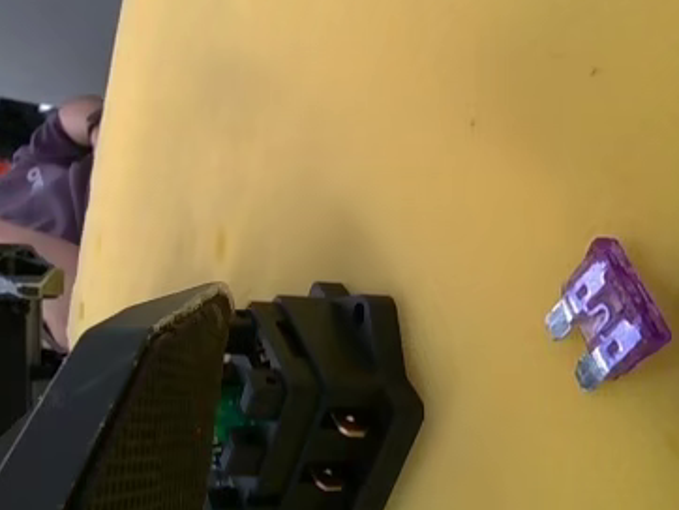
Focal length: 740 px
Measured from the camera, the farther of the spot at <329, 345> and the spot at <638, 246> is the spot at <329, 345>.
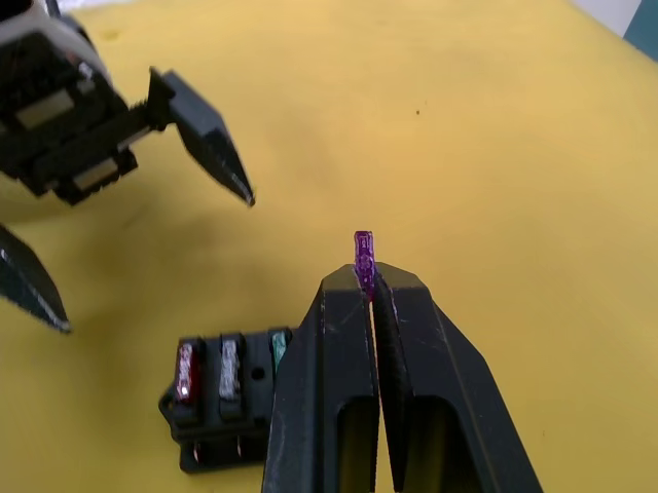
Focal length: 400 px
Measured from the camera, the farther of the spot at <59, 182> and the purple fuse at <362, 259> is the spot at <59, 182>.
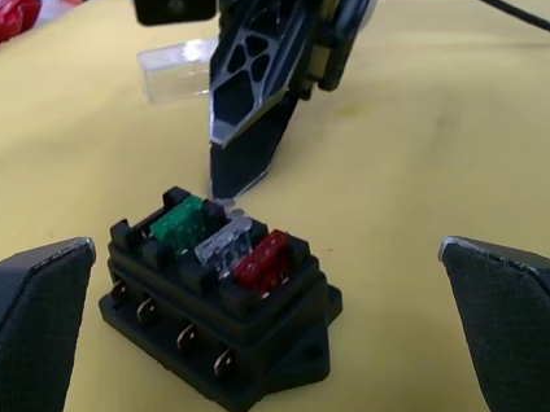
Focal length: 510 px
Measured from the camera, the farther of the spot at <183, 17> and the fuse box at <221, 311> is the spot at <183, 17>.
